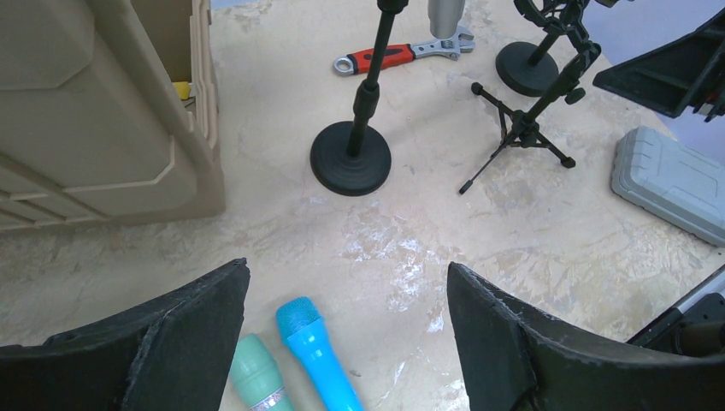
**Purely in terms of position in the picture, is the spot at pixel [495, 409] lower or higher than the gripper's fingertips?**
Lower

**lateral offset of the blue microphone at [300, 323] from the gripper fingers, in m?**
Left 0.060 m

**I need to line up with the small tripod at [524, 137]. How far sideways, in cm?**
Right 22.1 cm

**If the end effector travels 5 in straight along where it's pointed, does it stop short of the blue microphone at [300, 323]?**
No

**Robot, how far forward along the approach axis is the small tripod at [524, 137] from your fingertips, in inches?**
12.6 in

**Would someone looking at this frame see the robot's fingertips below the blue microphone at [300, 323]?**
No

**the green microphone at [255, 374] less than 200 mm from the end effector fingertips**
No

